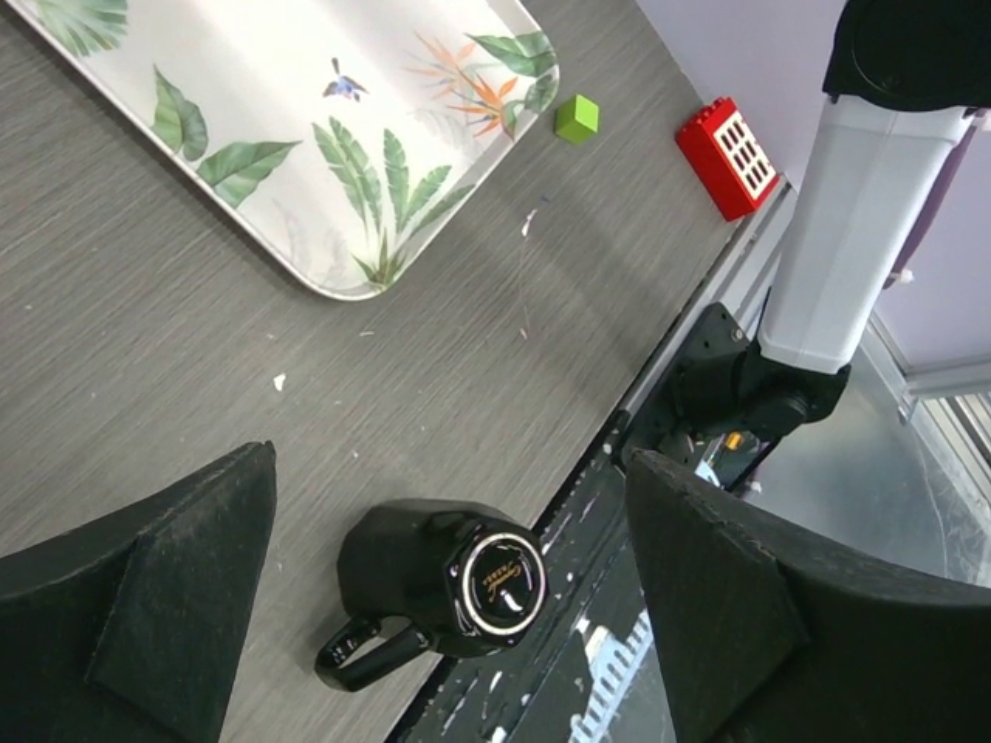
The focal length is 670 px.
Advising a photographer using on-camera flash on two matching objects: which risks being underexposed, the black mug or the small green cube seen at 576,115?
=> the small green cube
Answer false or true: in the wrist camera view, the gripper is to the left of the small green cube seen at 576,115.
=> true
Pulled directly away from the camera, would the small green cube seen at 576,115 lead the way ahead of the black mug?
=> yes
